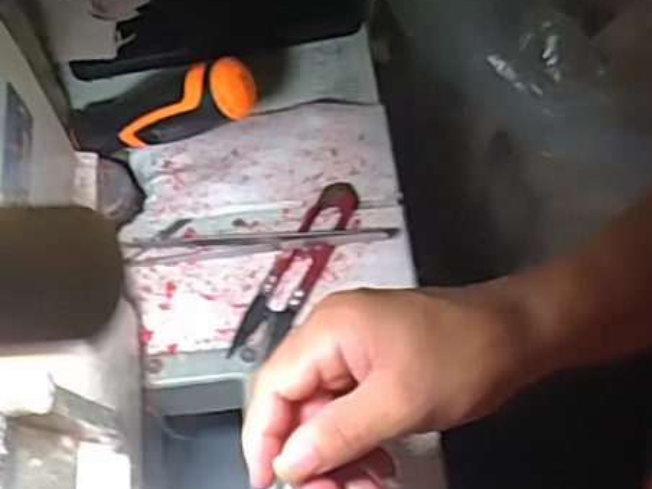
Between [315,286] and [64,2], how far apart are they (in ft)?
0.708

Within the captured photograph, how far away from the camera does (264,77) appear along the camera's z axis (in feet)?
1.559

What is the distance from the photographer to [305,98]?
465 mm

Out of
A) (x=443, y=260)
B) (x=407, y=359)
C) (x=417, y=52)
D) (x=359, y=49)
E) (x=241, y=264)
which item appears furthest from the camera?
(x=443, y=260)

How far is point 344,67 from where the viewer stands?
47.6cm

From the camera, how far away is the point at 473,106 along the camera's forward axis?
0.572m

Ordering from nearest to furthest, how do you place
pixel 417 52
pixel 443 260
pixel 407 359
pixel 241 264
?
pixel 407 359 → pixel 241 264 → pixel 417 52 → pixel 443 260

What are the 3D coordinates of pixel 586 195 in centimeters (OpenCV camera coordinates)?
(19.0, -3.5, 62.2)

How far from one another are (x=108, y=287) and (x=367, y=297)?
5.46 inches

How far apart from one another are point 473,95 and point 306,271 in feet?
0.739

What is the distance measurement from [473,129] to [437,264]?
10.1 cm

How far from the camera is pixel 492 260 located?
2.041 ft

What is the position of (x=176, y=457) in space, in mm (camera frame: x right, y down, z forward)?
(-78, 111, 427)

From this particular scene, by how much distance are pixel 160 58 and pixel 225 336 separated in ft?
0.556

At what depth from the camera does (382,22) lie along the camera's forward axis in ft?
1.698

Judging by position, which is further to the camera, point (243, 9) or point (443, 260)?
point (443, 260)

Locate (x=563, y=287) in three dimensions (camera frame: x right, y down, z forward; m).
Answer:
(0.088, 0.016, 0.315)

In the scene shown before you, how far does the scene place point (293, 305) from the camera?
401 millimetres

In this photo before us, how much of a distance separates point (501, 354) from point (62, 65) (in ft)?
0.989

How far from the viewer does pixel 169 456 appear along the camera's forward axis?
1.397 ft

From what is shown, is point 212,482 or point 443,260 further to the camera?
point 443,260

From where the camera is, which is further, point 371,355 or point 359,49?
point 359,49

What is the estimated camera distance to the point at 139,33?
18.39 inches
